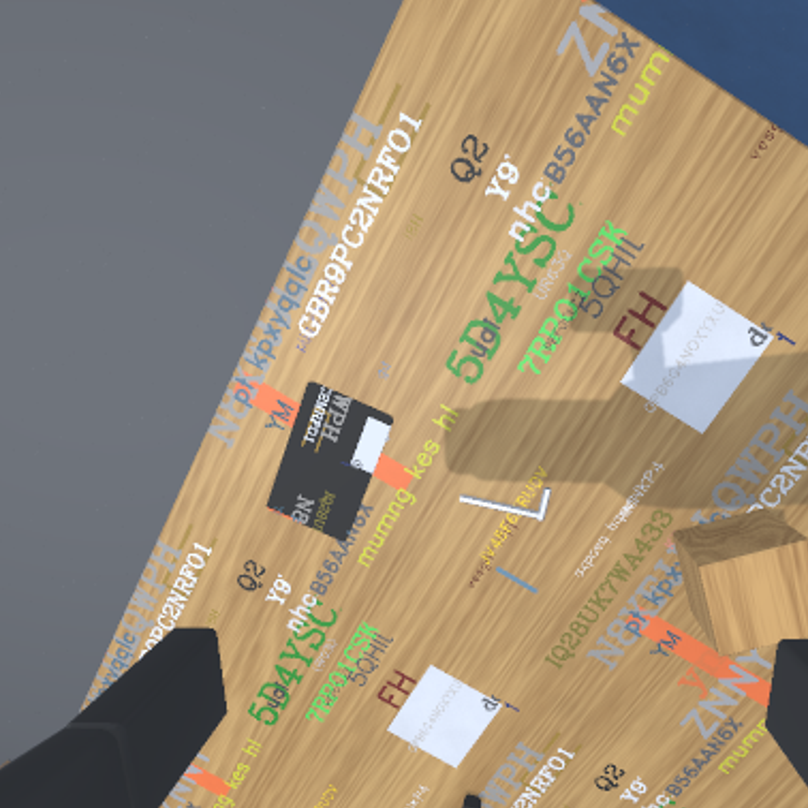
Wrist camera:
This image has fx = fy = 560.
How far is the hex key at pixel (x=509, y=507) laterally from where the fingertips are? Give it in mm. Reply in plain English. 10 mm to the right or so.
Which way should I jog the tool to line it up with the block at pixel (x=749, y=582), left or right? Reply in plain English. right
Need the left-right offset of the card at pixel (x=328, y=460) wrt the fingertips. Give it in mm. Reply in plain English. For the card at pixel (x=328, y=460): 99 mm to the left.
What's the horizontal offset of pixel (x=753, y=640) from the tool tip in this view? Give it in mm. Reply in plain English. Should be 135 mm to the right.
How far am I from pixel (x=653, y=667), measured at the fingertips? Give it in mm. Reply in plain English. Something like 287 mm.
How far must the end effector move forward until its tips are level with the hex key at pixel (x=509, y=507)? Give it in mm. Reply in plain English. 226 mm forward.
